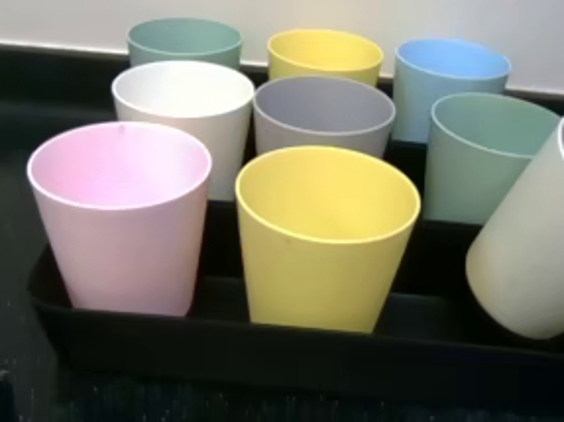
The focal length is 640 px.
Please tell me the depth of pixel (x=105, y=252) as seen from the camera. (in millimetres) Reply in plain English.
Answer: Pixel (x=105, y=252) sits 251 millimetres from the camera.
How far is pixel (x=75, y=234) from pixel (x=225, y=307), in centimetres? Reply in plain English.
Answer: The straight-line distance between pixel (x=75, y=234) and pixel (x=225, y=307) is 10.2 centimetres.
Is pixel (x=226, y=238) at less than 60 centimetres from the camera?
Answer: Yes
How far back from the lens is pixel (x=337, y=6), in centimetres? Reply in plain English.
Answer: The distance from the camera to pixel (x=337, y=6) is 46.7 centimetres.
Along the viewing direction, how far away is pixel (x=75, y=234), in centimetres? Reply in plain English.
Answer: Pixel (x=75, y=234) is at a depth of 24.7 centimetres.
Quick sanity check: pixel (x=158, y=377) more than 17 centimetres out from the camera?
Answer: Yes
